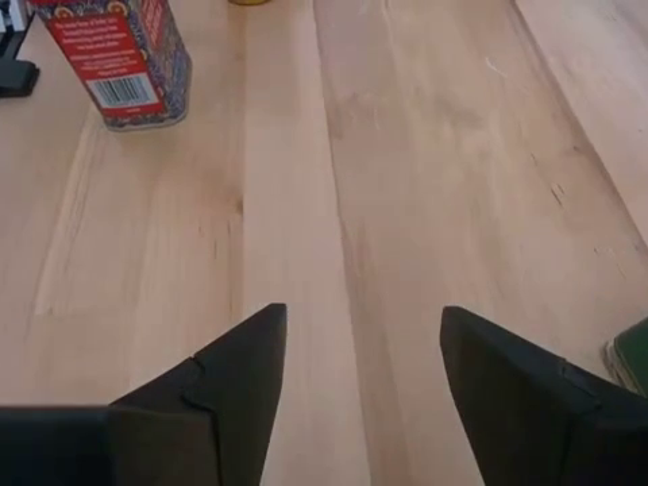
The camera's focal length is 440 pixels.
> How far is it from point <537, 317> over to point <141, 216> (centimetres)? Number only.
18.8
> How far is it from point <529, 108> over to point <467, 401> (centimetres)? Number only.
20.8
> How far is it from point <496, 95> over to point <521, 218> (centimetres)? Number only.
8.5
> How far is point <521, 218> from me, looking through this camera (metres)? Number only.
0.206
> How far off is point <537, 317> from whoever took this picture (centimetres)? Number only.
18.1
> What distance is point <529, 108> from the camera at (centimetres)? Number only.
24.3
